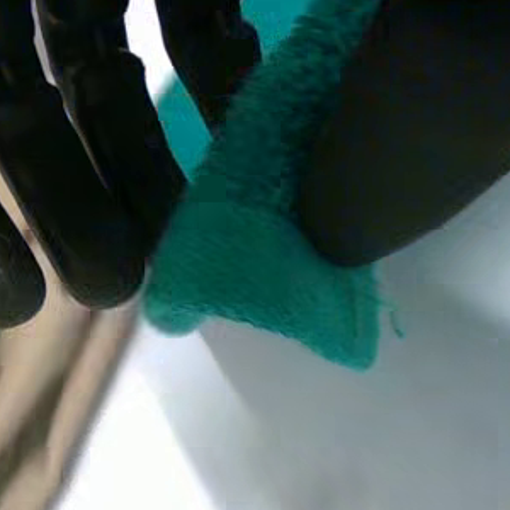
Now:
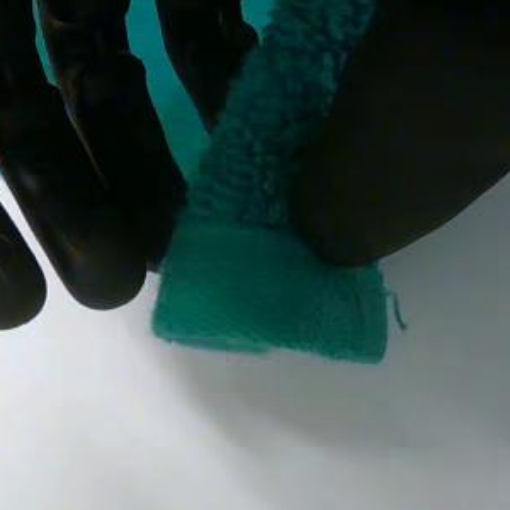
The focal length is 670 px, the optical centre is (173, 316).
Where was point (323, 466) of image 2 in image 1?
out of view
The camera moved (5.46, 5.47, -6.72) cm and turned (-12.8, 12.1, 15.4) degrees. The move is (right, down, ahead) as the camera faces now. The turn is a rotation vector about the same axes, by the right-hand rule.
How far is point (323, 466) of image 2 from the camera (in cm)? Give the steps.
Match in image 1: out of view, so can't triangulate
Depth by eye ~ 20.1 cm
